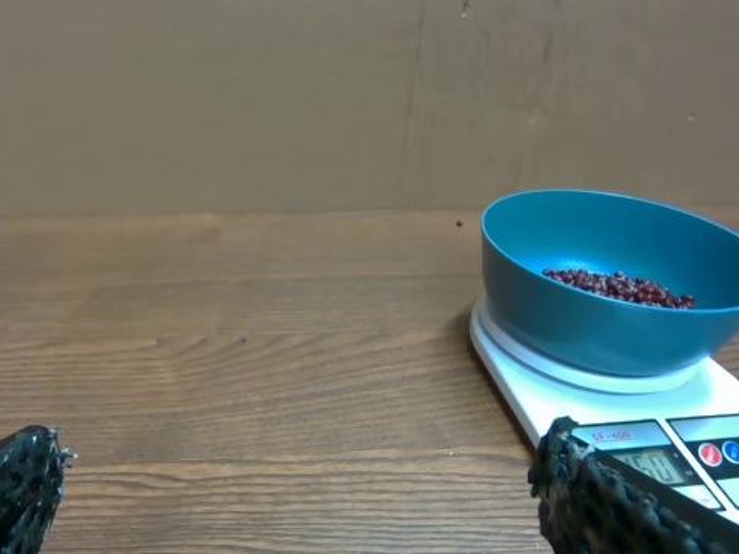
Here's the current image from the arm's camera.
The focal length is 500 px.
Query: find the forward offset of the bowl seen at (x=627, y=277) from the fingertips along the gripper's axis
Result: around 10.6 in
Query: The scale seen at (x=673, y=448): nearer than 30 in to the end effector's fingertips? (yes/no)
Result: yes
Query: From the jaws, how far left or right is the bowl seen at (x=627, y=277)?
Result: 9.6 in right
